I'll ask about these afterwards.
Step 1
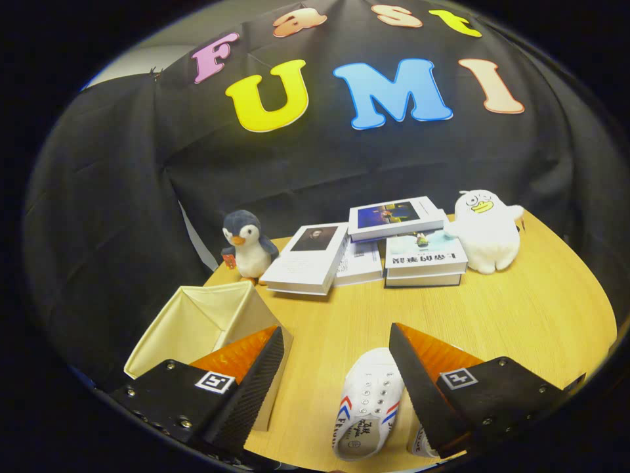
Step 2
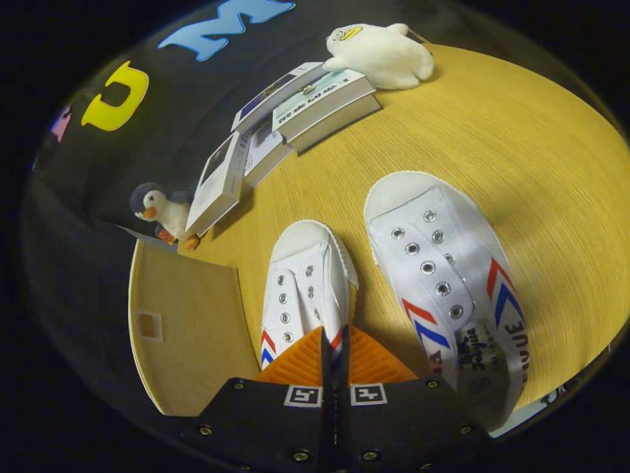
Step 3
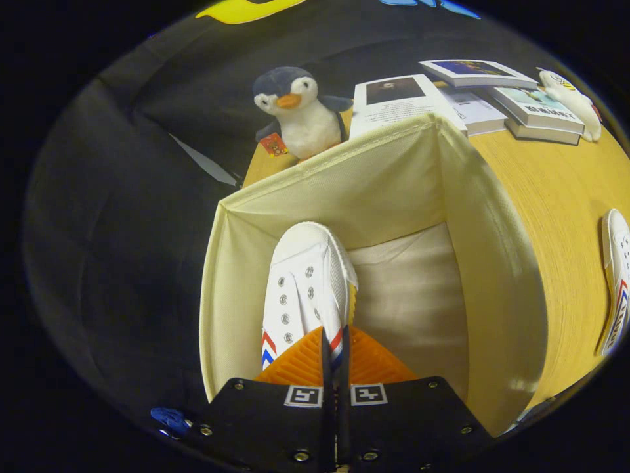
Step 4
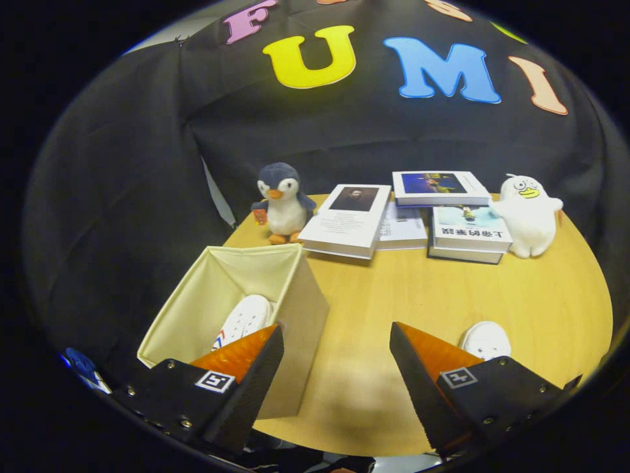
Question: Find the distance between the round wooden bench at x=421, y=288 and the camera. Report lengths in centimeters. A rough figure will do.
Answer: 36 cm

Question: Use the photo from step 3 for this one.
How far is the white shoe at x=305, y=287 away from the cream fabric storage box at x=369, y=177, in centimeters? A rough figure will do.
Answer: 10 cm

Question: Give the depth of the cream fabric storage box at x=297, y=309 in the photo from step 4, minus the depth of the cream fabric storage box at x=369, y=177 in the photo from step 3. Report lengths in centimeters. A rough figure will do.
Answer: 10 cm

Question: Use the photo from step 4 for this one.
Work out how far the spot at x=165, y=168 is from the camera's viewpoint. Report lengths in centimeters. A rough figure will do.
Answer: 73 cm

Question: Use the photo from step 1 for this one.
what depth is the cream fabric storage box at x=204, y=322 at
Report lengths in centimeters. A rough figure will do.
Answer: 39 cm

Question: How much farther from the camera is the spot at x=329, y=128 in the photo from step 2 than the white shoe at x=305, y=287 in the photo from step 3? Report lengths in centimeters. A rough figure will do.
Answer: 14 cm

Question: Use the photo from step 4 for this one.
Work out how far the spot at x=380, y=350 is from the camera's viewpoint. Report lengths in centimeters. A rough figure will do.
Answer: 29 cm

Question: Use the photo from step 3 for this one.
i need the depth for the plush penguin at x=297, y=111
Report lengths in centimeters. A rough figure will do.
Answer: 29 cm

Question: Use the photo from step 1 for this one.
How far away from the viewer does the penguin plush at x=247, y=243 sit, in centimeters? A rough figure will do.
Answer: 54 cm

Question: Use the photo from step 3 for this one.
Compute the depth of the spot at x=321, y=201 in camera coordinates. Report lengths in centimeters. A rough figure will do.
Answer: 18 cm

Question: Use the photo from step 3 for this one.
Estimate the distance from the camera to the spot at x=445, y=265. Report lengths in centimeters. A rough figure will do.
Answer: 21 cm

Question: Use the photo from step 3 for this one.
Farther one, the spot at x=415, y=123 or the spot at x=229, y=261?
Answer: The spot at x=229, y=261

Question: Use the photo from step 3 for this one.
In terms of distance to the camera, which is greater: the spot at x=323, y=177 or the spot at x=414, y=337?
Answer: The spot at x=414, y=337

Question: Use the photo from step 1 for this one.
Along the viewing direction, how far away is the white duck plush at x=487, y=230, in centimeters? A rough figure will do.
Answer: 34 cm

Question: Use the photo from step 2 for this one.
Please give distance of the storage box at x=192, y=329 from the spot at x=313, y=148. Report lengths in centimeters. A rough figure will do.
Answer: 34 cm

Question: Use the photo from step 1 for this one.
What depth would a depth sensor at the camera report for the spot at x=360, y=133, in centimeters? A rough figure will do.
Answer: 65 cm

